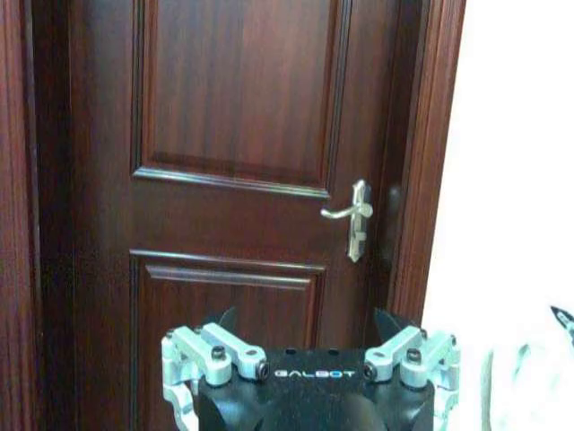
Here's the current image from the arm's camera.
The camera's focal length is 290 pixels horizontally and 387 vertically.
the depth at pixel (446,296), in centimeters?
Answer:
Approx. 70.4 centimeters.
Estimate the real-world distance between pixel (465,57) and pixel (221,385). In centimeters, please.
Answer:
Approx. 72.0 centimeters.
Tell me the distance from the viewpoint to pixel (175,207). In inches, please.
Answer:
Approx. 28.2 inches.
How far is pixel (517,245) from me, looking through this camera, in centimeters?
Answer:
Approx. 70.4 centimeters.
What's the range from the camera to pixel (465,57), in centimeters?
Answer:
Approx. 63.6 centimeters.
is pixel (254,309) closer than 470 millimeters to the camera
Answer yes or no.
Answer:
No.
